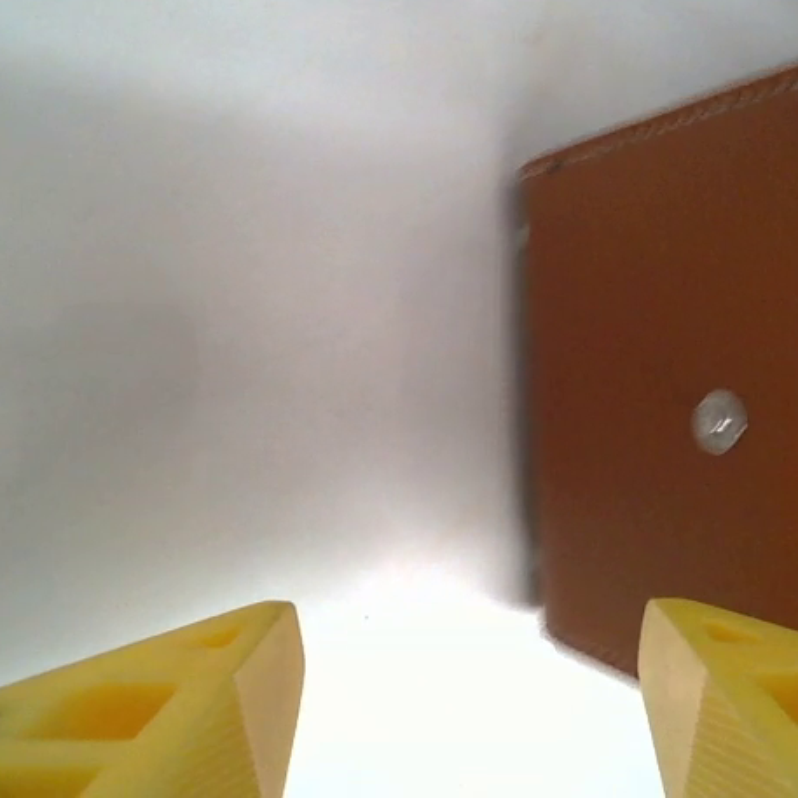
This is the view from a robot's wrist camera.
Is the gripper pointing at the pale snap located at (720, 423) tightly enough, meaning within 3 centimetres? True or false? False.
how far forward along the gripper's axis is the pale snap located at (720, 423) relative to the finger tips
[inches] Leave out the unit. 1.2
